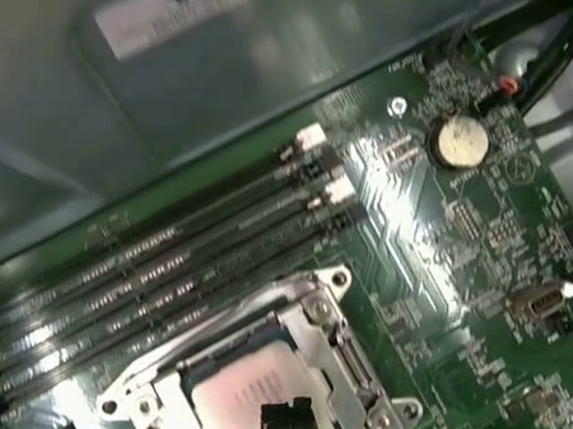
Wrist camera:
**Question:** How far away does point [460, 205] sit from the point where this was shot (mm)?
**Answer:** 198

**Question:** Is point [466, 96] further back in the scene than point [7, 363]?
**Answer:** Yes

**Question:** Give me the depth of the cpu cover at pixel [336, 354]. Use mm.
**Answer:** 180

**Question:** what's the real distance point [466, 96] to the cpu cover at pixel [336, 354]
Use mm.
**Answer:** 112

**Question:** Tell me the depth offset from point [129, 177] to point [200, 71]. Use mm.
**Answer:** -49

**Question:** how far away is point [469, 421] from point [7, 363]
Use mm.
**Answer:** 169

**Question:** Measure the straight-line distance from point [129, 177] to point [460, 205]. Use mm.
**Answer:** 124

